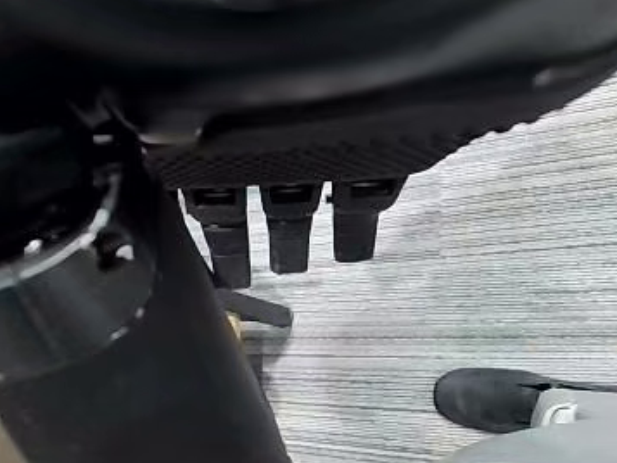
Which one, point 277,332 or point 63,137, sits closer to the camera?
point 63,137

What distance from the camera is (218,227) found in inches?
5.07

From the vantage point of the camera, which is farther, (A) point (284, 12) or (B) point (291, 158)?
(B) point (291, 158)

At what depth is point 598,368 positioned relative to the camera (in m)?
0.56

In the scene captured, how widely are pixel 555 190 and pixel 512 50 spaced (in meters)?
0.61

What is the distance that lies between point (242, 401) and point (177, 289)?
0.75 inches

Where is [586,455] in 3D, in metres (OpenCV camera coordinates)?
(0.071, 0.058, 0.139)

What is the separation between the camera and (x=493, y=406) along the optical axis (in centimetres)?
54.4

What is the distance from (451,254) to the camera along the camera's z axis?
2.070 ft

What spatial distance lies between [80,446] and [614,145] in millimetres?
661

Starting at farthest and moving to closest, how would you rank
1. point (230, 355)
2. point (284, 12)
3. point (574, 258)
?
point (574, 258), point (230, 355), point (284, 12)

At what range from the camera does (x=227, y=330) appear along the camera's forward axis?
0.07m

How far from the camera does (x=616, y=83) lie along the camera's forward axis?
0.63 m

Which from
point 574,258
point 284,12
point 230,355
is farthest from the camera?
point 574,258

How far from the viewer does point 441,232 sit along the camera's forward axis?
64.1 cm

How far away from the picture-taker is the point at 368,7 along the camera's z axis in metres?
0.05

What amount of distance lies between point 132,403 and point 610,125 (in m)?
0.66

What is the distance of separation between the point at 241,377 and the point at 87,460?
23 mm

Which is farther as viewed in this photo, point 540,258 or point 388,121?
point 540,258

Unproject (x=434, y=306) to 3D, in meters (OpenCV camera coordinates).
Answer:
(0.142, 0.088, 0.621)

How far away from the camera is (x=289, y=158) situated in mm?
69

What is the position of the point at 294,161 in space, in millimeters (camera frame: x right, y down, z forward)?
(-2, -9, 70)
